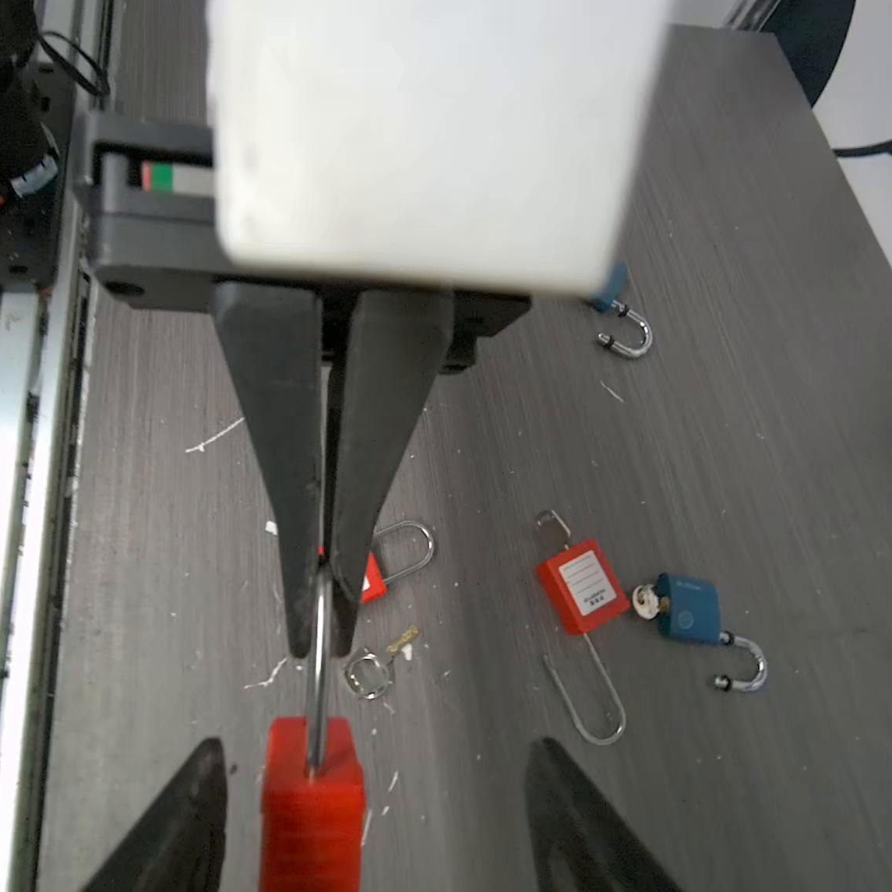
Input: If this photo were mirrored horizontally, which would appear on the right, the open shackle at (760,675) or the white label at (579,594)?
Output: the white label
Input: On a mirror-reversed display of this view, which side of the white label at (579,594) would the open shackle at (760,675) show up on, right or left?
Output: left
